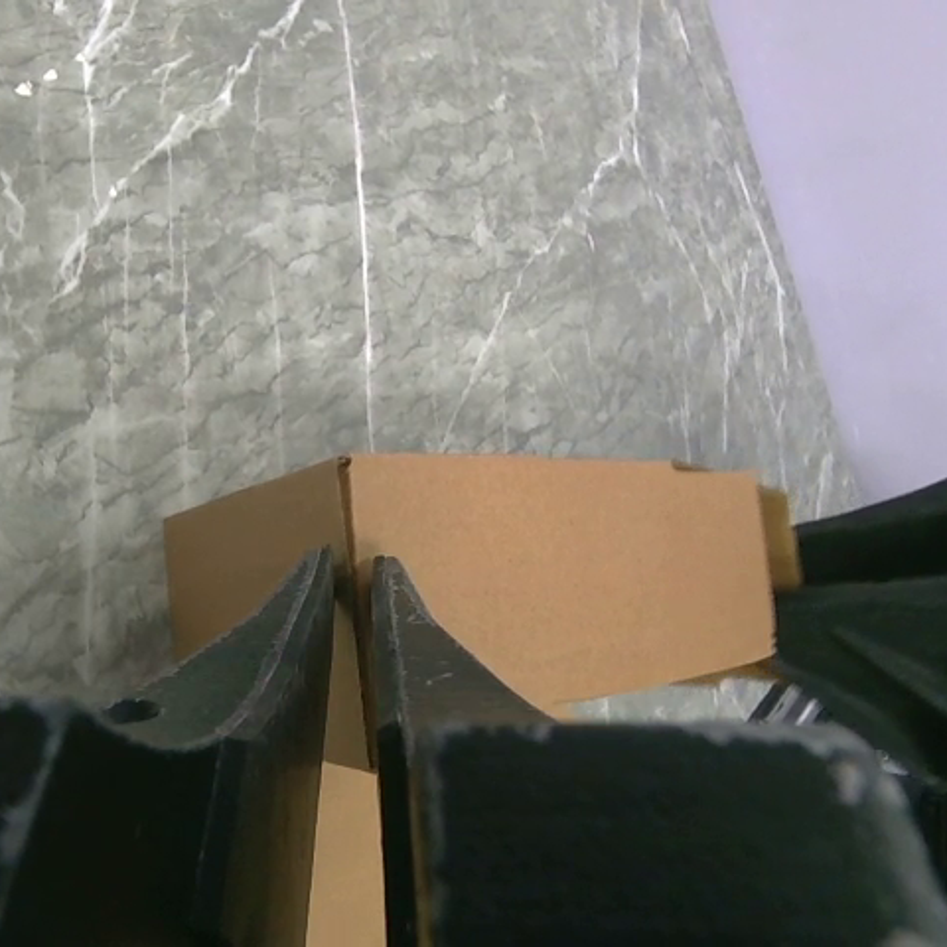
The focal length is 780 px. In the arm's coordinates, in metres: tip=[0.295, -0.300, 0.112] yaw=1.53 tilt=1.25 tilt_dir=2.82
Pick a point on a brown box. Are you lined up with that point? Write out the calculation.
Brown box: at (588, 577)
Spot straight below the gripper: (143, 606)
Offset right in the picture ≈ 0.061 m
Offset up in the picture ≈ 0.004 m
Picture right, in the arm's axes = (cos(yaw), sin(yaw)) = (cos(1.53), sin(1.53)) = (0.041, 0.999)
Picture up, in the arm's axes = (-sin(yaw), cos(yaw)) = (-0.999, 0.041)
Move = offset right * picture right + offset up * picture up = 0.061 * (0.041, 0.999) + 0.004 * (-0.999, 0.041) = (-0.001, 0.061) m
Target = tip + move = (0.295, -0.300) + (-0.001, 0.061) = (0.294, -0.239) m
Length of the move = sqrt((-0.001)^2 + 0.061^2) = 0.061 m
Lined up (within 0.02 m)? 0.061 >= 0.02, so no
